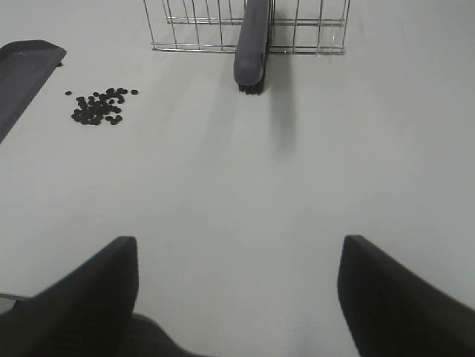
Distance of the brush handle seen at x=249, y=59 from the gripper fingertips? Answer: From the end effector fingertips to the brush handle seen at x=249, y=59 it is 10 in.
